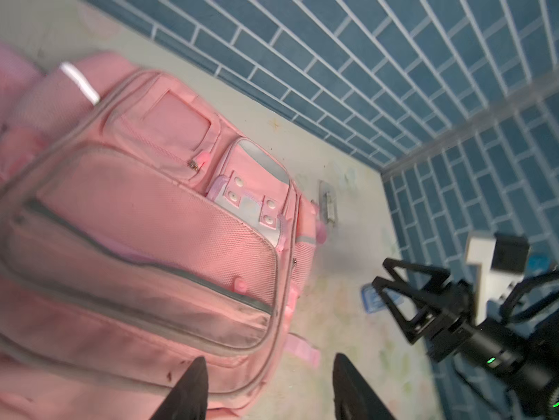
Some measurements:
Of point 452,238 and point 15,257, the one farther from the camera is point 452,238.
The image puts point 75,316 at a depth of 16.1 centimeters.
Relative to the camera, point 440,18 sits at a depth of 47.6 centimeters.
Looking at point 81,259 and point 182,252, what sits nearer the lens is point 81,259.
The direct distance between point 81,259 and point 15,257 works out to 3.6 centimeters.
